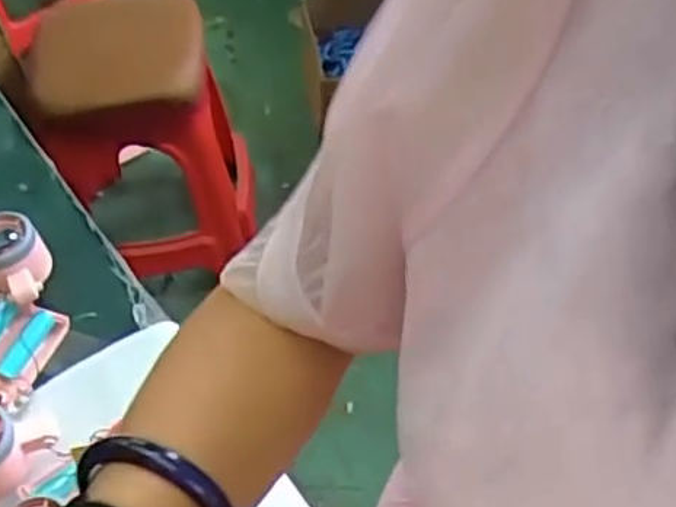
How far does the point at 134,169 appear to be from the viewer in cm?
178.8

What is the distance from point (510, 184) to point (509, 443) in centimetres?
7.9

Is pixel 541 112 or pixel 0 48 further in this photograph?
pixel 0 48

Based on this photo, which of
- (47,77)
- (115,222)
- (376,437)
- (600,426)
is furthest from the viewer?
(115,222)

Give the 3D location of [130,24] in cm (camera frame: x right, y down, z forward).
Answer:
(-32.0, -35.0, 130.8)

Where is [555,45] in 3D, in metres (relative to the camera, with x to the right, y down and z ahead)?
(0.060, -0.057, 0.242)

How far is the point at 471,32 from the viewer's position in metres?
0.25

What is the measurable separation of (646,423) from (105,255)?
1.987 ft

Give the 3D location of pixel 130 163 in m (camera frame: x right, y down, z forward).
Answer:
(-0.445, -0.189, 1.797)

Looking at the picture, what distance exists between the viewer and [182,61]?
1.37 meters

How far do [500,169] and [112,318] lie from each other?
1.691 ft

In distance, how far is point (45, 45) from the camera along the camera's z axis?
4.372 feet

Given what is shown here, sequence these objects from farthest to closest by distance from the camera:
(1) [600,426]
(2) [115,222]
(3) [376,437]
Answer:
(2) [115,222] → (3) [376,437] → (1) [600,426]

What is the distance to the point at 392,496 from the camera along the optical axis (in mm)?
460

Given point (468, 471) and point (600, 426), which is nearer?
point (600, 426)

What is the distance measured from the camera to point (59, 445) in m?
0.60

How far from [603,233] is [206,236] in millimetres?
1284

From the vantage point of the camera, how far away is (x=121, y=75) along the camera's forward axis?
1.38 metres

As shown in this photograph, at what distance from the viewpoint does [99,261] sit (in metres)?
0.75

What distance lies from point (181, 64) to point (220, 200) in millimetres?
249

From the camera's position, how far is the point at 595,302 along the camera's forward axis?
0.798ft

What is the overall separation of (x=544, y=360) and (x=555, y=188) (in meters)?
0.05
